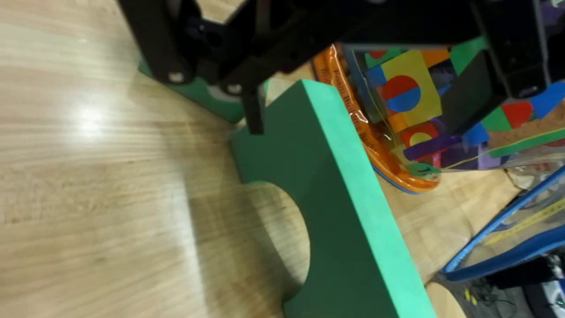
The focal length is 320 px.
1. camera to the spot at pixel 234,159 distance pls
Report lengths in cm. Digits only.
22
